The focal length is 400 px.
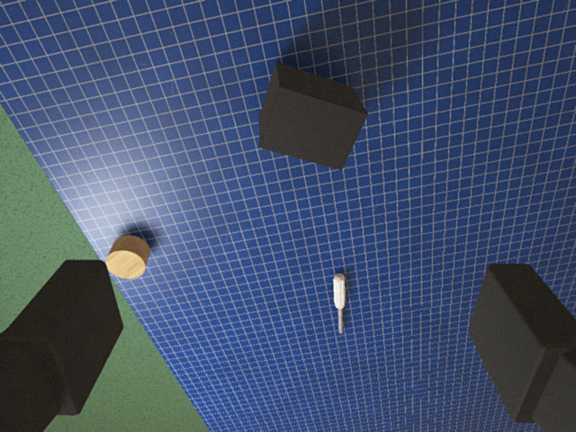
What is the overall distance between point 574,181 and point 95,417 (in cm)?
234.3

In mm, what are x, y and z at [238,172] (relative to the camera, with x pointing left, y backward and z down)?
(58, -477, -52)

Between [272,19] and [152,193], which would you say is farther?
[152,193]

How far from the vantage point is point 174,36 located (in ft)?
1.266

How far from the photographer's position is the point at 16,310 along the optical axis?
159.2 centimetres

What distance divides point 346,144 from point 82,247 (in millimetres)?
1322

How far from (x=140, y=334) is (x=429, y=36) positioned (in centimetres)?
167.8

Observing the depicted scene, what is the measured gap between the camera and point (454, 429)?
2.913ft

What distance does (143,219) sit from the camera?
0.508 m

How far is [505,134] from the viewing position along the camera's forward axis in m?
0.469

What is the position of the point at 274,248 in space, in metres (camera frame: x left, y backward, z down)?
(0.019, -0.550, 0.045)

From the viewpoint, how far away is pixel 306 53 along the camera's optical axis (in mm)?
403

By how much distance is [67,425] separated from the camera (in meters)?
2.111

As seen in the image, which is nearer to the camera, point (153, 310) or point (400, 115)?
point (400, 115)

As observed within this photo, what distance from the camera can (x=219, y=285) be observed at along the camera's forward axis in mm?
584

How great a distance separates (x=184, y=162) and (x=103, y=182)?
10.1 cm

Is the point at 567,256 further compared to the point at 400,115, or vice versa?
the point at 567,256
